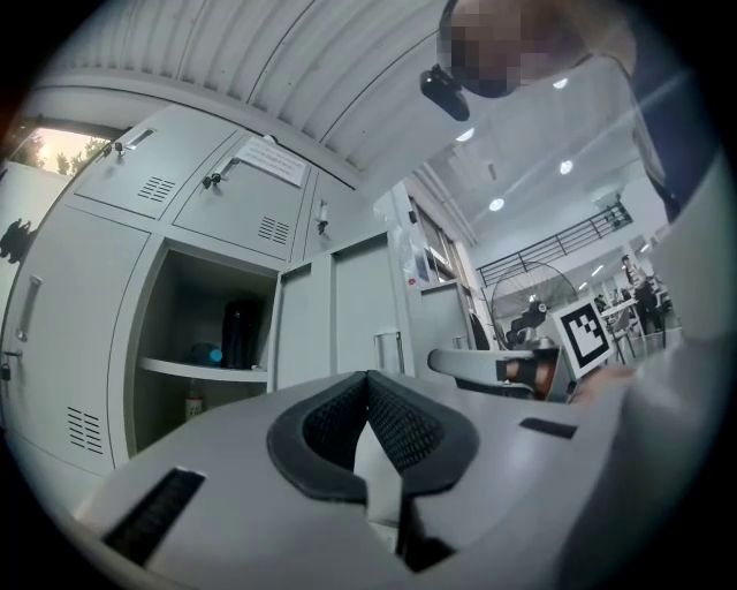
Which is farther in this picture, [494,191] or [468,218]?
[468,218]

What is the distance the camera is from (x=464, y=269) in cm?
523.4

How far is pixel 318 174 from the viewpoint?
1.832 ft

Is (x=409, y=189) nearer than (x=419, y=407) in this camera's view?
No

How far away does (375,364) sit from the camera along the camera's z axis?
199 millimetres

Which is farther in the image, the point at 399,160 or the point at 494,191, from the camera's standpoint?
the point at 494,191

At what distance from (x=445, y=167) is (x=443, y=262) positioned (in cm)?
232.8

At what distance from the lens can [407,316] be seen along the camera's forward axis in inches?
7.66

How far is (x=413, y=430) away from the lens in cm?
6.3

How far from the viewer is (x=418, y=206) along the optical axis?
4.25 meters

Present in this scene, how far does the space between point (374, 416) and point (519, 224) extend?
7057mm

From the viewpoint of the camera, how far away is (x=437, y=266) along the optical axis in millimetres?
3336

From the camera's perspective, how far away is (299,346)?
26.7 cm

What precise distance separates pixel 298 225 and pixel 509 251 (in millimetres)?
6545

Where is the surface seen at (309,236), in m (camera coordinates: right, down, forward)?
(-0.151, -0.141, 0.439)

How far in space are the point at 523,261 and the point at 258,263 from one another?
6676 mm

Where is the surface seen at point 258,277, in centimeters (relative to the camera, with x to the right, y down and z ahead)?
(-24.2, -2.8, 35.5)

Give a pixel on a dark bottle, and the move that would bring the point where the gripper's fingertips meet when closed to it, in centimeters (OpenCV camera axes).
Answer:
(241,334), offset (-35.9, 7.3, 31.0)
